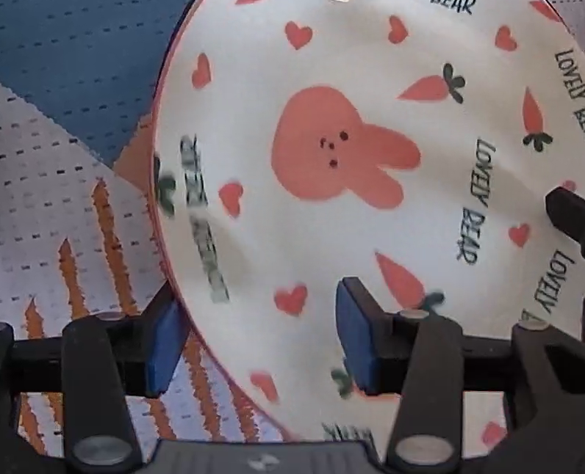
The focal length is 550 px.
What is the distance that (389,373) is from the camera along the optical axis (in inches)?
3.87

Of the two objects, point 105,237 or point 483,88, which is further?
point 483,88

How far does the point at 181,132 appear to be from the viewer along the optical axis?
5.78 inches

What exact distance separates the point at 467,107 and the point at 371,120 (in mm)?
51

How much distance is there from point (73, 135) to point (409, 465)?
168 millimetres

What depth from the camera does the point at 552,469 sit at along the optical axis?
5.8 centimetres

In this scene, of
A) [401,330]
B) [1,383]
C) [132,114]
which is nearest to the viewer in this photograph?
[1,383]

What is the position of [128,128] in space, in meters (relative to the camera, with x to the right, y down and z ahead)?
(-0.060, -0.039, 0.192)

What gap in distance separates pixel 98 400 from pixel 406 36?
178mm

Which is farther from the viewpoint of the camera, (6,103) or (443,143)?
(443,143)

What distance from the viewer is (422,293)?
17.2 cm

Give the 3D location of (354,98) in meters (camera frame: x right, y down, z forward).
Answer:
(0.021, -0.046, 0.179)

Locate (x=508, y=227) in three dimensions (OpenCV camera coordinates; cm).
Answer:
(8.6, -0.2, 20.6)

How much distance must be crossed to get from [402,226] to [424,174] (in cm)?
2.3

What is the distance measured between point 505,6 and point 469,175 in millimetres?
73

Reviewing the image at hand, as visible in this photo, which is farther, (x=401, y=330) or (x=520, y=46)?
(x=520, y=46)

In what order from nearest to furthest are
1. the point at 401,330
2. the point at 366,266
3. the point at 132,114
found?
the point at 401,330, the point at 366,266, the point at 132,114

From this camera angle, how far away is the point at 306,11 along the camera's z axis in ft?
0.562

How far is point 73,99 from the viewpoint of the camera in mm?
185

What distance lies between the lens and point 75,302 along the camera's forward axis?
7.21 inches

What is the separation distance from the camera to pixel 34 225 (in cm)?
18.0

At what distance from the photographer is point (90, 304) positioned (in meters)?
0.185

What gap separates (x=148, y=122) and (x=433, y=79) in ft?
0.359
